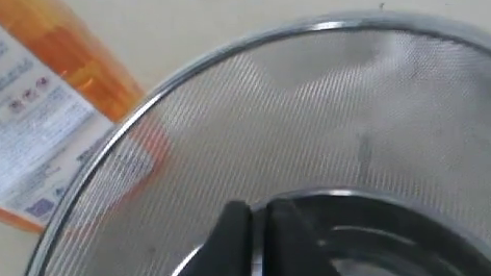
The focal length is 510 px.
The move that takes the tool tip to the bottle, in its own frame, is 87 millimeters left, 7 millimeters up and 85 millimeters forward.
